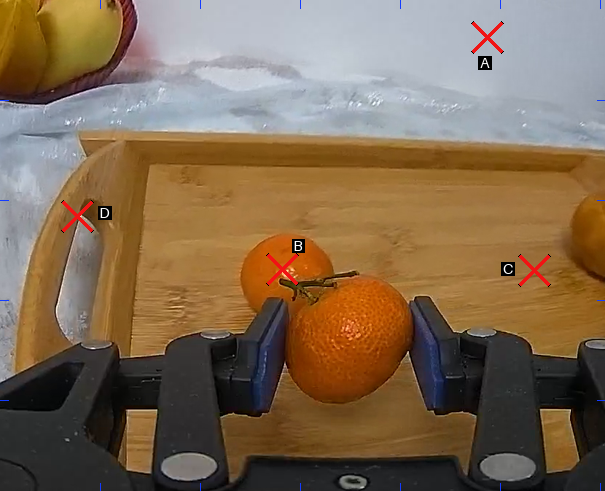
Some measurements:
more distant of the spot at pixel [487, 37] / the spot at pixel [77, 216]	the spot at pixel [487, 37]
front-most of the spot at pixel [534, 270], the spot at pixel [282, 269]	the spot at pixel [282, 269]
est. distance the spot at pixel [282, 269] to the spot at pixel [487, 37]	0.54 m
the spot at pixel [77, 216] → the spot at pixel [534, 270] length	0.23 m
